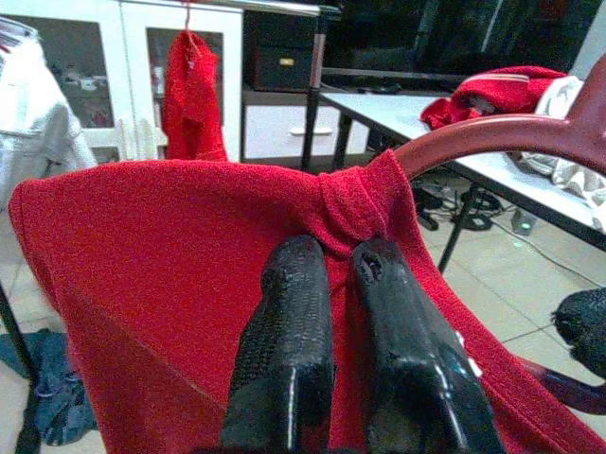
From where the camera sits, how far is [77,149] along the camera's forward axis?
615 millimetres

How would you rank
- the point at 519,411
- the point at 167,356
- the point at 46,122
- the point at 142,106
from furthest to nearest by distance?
the point at 142,106 → the point at 46,122 → the point at 167,356 → the point at 519,411

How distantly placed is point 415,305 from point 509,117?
0.191 ft

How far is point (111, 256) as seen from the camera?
11.9 centimetres

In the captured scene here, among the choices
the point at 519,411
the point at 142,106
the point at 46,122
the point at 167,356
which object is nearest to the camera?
the point at 519,411

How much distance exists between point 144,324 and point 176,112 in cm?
72.4

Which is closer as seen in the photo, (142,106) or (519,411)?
(519,411)

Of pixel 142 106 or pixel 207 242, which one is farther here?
pixel 142 106

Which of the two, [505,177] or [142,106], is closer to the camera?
[505,177]

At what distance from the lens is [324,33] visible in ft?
2.71

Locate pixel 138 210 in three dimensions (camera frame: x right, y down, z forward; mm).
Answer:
(-47, -4, 109)

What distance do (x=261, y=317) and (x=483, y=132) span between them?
2.73 inches

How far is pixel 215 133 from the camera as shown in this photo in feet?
2.44

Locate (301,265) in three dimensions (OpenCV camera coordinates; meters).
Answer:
(-0.001, 0.008, 0.078)

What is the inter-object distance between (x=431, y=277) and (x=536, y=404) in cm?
3.6

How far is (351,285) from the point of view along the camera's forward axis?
0.279 ft

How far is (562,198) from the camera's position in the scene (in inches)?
21.27

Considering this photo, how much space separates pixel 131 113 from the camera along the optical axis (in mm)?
1249

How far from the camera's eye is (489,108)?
732mm

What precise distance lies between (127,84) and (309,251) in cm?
133.6

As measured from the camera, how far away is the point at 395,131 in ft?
2.48

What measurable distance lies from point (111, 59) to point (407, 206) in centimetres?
133.5

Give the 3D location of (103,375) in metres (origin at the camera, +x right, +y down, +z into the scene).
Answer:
(-0.088, 0.066, 0.167)
